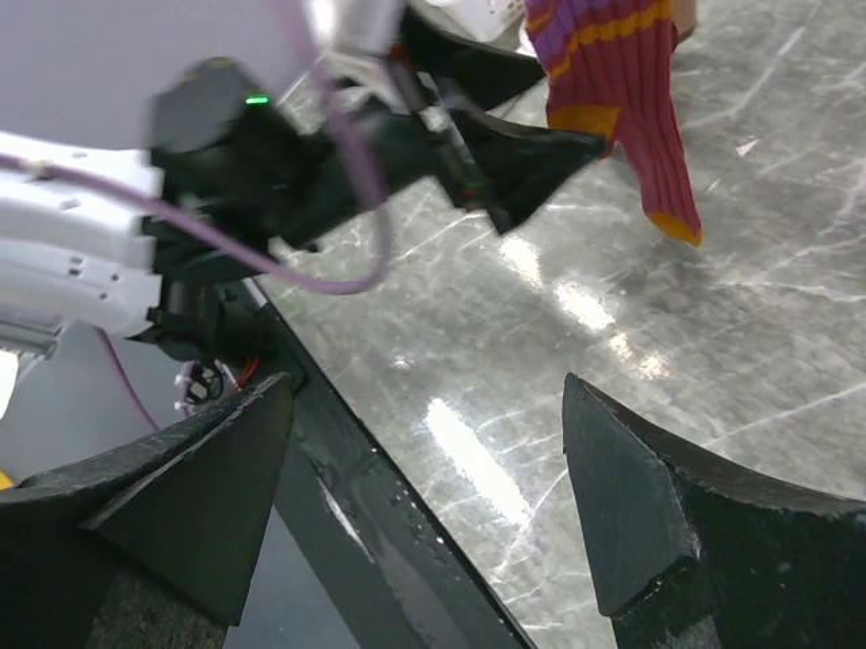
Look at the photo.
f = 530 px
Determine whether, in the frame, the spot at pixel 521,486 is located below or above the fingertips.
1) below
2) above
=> 1) below
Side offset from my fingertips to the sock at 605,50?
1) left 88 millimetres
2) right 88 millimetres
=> 2) right 88 millimetres
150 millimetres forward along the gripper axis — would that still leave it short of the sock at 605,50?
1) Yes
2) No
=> 1) Yes
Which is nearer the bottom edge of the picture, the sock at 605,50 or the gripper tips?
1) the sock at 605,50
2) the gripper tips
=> 2) the gripper tips
